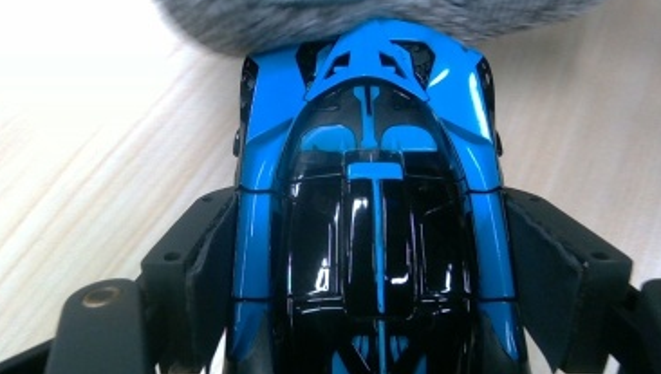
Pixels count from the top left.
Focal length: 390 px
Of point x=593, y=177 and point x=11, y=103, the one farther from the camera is point x=11, y=103.
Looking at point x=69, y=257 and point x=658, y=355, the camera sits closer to point x=658, y=355.
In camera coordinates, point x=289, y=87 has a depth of 9.2 cm.
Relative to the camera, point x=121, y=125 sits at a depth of 17.8 cm.
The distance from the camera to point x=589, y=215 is 15.1 cm.
